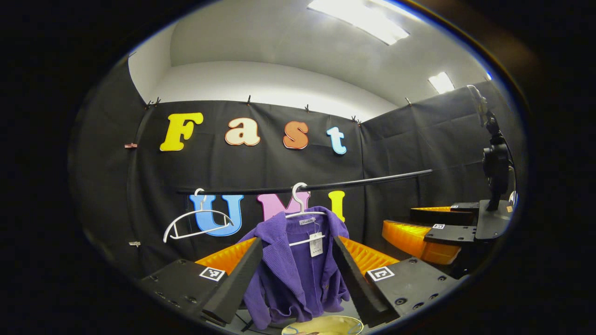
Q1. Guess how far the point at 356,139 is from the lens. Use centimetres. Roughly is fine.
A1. Maybe 123 cm.

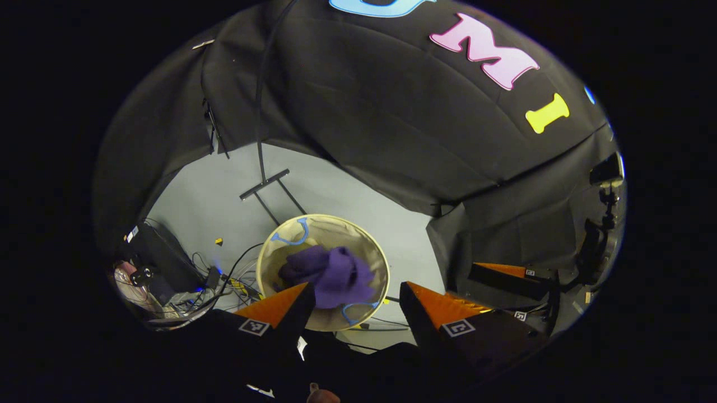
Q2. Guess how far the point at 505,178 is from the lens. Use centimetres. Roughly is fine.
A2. Maybe 59 cm.

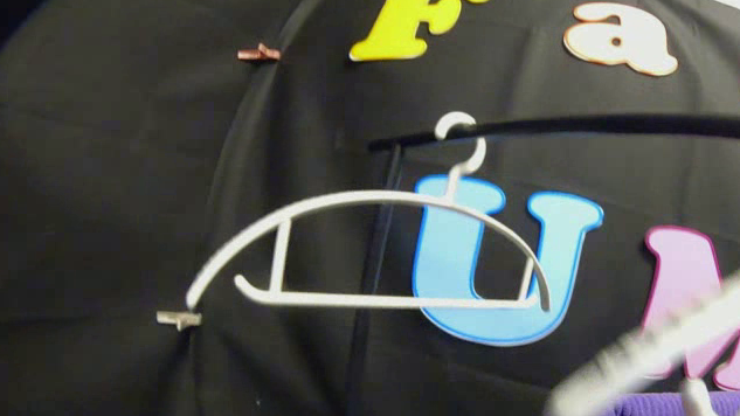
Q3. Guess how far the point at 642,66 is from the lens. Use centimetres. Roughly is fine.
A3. Maybe 53 cm.

